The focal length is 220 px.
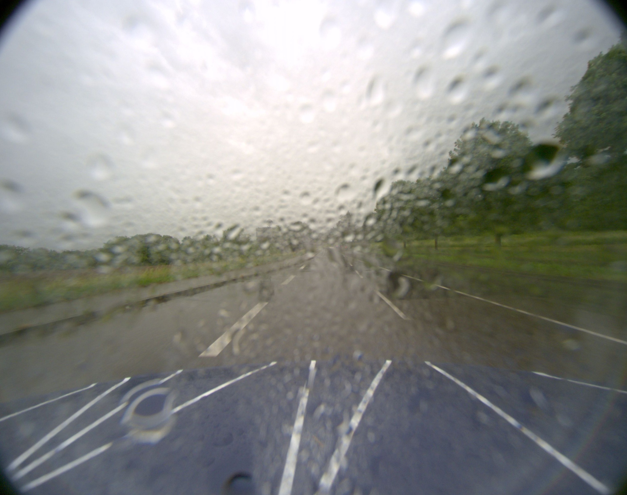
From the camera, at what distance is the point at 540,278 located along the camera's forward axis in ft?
30.3

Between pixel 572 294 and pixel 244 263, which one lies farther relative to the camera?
pixel 244 263

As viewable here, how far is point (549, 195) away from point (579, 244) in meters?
11.7

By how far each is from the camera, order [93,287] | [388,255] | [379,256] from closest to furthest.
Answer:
[93,287] < [388,255] < [379,256]

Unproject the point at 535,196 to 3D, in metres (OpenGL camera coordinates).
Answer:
(15.58, 3.53, -15.67)

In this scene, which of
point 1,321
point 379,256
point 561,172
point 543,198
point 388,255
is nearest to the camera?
point 1,321

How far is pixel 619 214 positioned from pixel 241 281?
70.2 meters

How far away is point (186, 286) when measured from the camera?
30.7 feet

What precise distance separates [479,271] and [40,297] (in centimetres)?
1801

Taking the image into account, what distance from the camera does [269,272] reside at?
13.7 meters

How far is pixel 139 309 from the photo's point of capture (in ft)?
21.7

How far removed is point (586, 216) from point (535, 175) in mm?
53975

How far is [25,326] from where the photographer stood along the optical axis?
5.12m

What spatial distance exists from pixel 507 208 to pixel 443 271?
8.16 m

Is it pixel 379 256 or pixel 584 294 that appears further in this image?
pixel 379 256

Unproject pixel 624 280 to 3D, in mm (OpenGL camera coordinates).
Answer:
(10076, -1066, -7188)

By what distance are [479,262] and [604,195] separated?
5979cm

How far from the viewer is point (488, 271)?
11.8 meters

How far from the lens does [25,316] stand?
19.2ft

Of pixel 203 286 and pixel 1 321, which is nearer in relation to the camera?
pixel 1 321

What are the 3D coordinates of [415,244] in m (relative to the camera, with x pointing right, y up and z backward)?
(20.58, 0.56, -44.79)

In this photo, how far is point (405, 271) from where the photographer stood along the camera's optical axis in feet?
123

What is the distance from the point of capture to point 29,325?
17.0 ft
